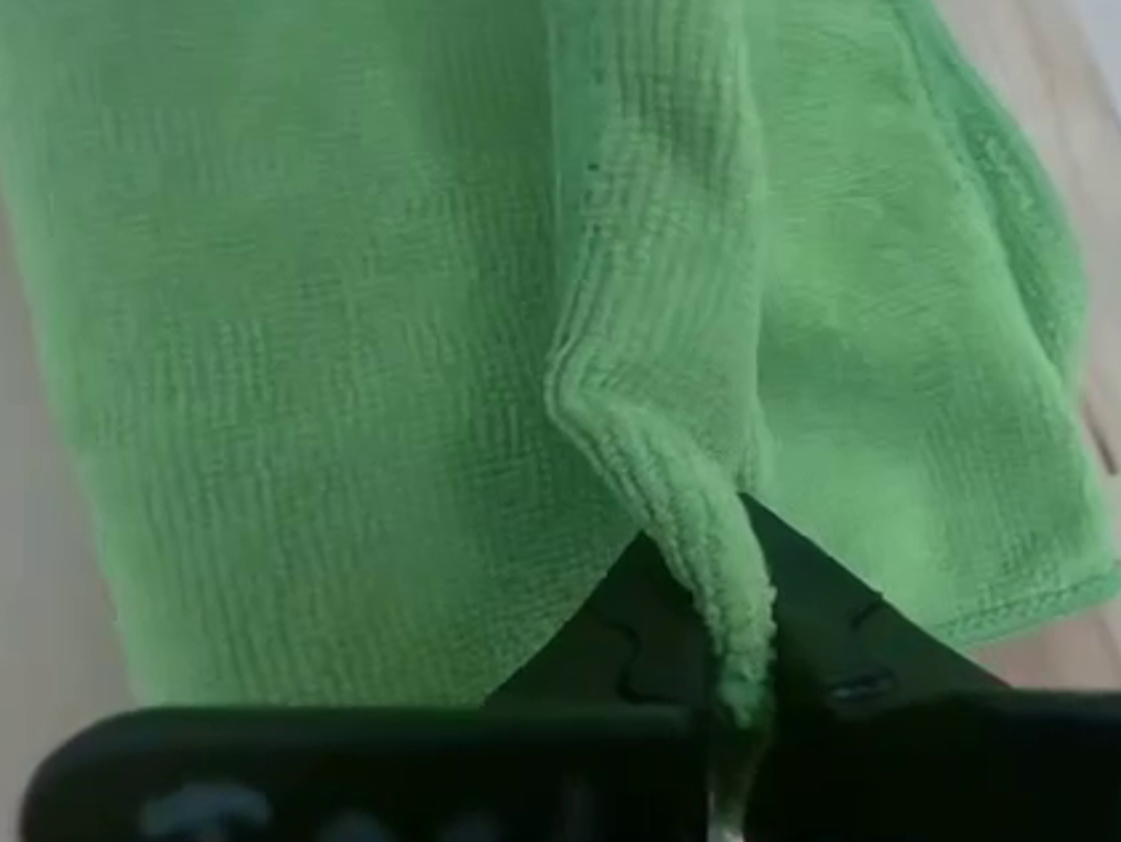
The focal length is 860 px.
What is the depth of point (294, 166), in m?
0.128
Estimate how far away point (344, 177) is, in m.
0.130
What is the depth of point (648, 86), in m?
0.124
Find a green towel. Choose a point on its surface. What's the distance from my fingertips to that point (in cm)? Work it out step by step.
Where the fingertips would meet: at (687, 527), depth ≈ 10.9 cm
Green towel: at (451, 73), depth ≈ 13.6 cm
Forward = object depth - fingertip depth = 13.6 - 10.9 = 2.7 cm
Right of the fingertips ≈ -3.5 cm
Down from the fingertips ≈ -6.7 cm
Total distance = √(forward² + right² + down²) = √(2.7² + (-3.5)² + (-6.7)²) = 8.0 cm
